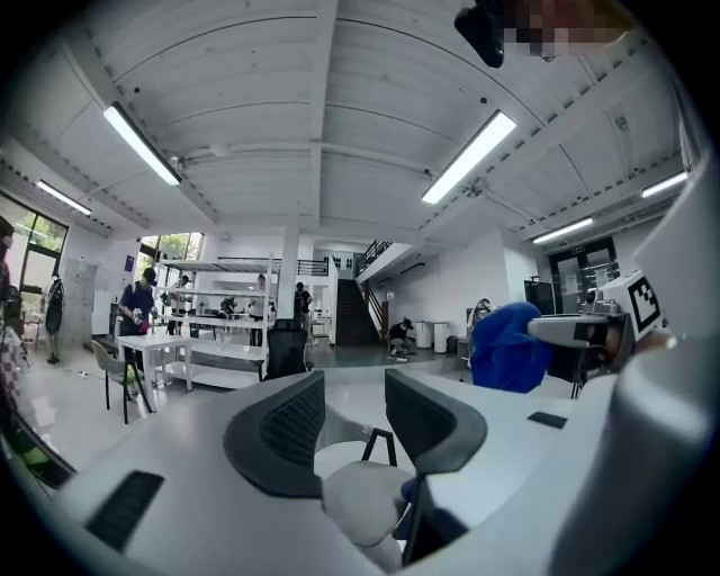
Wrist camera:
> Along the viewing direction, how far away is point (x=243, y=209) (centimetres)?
about 245.8 cm
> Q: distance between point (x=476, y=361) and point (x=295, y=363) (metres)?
about 2.159 m
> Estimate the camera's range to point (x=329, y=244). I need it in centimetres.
about 872.9 cm
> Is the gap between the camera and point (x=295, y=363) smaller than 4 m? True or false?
true
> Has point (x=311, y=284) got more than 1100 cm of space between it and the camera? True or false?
false
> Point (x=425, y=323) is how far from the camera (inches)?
about 161.7 in
